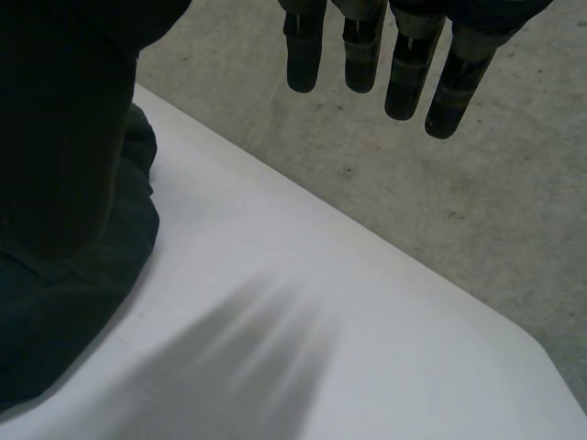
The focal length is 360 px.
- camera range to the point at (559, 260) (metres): 0.600
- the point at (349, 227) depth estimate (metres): 0.643
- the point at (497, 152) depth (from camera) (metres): 0.602
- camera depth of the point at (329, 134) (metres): 0.689
